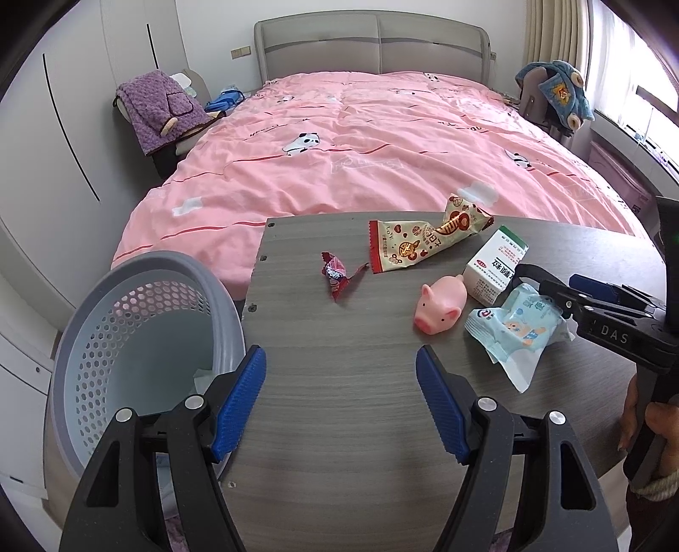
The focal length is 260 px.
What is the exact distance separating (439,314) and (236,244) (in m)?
0.329

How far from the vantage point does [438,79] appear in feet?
4.273

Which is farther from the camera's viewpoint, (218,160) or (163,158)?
(163,158)

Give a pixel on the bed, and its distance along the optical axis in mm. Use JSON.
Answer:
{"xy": [361, 140], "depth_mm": 540}

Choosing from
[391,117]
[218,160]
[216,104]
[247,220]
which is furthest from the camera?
[216,104]

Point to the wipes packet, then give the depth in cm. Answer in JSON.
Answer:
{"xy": [516, 329], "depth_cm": 15.4}

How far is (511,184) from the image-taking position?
0.415 m

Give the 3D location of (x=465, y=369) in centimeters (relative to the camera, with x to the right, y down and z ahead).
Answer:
(9.3, 5.9, 17.3)

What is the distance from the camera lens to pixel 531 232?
25.2 cm

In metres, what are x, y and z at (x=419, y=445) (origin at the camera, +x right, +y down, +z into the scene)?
(0.052, 0.103, 0.145)

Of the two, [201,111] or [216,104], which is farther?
[216,104]

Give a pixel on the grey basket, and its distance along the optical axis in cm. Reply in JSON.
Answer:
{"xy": [140, 340], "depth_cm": 28.1}

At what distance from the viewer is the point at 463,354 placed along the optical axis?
7.07 inches

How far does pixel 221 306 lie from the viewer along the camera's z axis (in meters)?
0.184

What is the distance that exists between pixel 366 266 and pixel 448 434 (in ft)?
0.581

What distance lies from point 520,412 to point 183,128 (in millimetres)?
1571

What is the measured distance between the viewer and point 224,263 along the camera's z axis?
1.230 feet

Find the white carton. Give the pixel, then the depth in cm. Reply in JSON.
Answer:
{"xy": [495, 266], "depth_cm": 19.0}

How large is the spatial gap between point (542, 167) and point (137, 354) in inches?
36.76

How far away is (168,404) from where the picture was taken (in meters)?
0.342

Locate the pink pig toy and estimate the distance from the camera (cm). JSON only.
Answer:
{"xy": [439, 308], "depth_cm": 17.4}

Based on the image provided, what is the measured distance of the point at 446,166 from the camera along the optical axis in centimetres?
43.9
